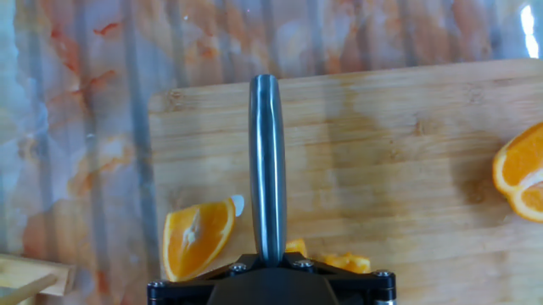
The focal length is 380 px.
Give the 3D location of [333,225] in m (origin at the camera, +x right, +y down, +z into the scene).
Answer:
(0.047, 0.055, 0.312)

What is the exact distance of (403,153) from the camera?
1.044ft

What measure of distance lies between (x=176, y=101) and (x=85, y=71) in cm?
8.7

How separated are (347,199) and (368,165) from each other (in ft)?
0.109

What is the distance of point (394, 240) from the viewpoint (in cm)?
31.3

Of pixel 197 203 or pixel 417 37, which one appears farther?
pixel 417 37

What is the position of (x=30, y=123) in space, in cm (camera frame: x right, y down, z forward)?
(-20.6, -3.0, 32.5)

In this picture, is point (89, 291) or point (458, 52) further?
point (458, 52)

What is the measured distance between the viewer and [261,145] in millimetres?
151

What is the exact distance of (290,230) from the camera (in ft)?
1.018

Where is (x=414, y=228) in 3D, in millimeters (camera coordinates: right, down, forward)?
(114, 57, 314)

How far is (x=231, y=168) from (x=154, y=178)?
6.2 cm

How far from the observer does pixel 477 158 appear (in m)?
0.320

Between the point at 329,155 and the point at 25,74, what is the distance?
267 millimetres

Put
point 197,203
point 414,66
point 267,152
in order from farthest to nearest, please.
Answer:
1. point 414,66
2. point 197,203
3. point 267,152

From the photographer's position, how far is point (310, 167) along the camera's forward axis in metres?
0.315

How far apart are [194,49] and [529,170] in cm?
28.2

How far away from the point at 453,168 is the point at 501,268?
0.294ft

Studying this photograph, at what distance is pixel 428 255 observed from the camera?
313 millimetres

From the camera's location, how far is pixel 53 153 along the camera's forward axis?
324mm

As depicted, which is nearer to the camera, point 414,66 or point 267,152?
point 267,152

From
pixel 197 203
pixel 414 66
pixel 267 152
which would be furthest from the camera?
pixel 414 66

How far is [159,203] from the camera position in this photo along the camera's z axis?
309mm
